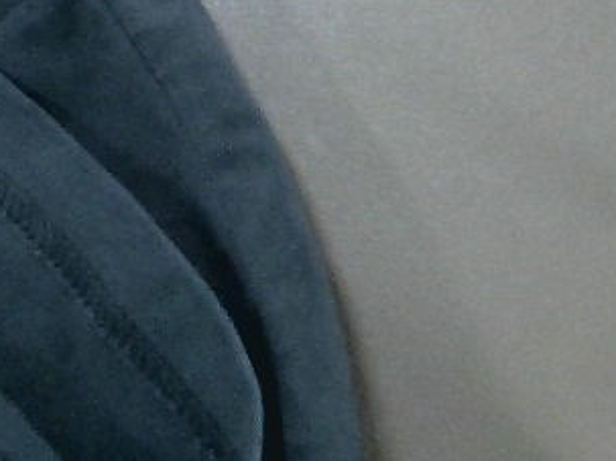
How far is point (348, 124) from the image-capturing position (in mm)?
178

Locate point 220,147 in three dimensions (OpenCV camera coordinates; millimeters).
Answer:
(-16, -16, 174)

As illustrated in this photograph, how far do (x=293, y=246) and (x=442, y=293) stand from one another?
0.027 meters

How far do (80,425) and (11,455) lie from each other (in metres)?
0.013

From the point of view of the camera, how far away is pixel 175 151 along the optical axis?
17.6 centimetres

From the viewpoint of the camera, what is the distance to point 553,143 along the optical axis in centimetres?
17.2

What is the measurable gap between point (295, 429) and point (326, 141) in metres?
0.053

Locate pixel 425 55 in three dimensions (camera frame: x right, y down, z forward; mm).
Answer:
(22, -33, 178)

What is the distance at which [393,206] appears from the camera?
175 mm

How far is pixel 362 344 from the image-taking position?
17.2 cm

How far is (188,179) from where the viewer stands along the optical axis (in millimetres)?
175

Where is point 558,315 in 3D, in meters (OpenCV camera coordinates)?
(0.042, 0.014, 0.168)

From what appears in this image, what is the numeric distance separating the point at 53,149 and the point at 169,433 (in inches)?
2.27

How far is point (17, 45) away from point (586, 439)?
0.413ft

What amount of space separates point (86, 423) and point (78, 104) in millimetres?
61

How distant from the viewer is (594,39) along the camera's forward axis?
174mm

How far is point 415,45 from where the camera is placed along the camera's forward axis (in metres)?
0.178

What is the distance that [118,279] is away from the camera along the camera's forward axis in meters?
0.171
